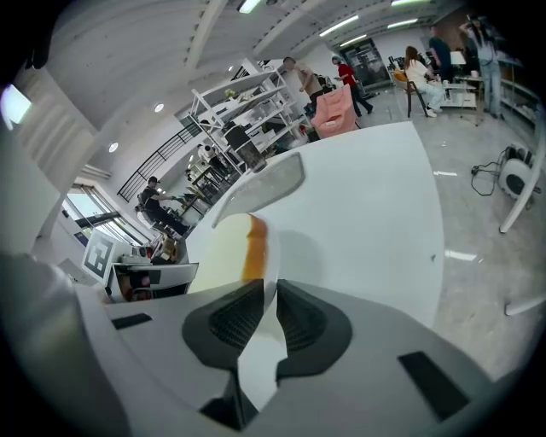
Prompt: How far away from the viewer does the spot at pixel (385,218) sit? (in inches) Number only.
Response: 5.2

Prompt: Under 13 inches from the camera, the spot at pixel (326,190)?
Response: yes

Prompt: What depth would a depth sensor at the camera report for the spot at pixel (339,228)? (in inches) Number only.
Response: 6.6

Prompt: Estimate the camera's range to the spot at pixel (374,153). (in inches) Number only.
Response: 8.4

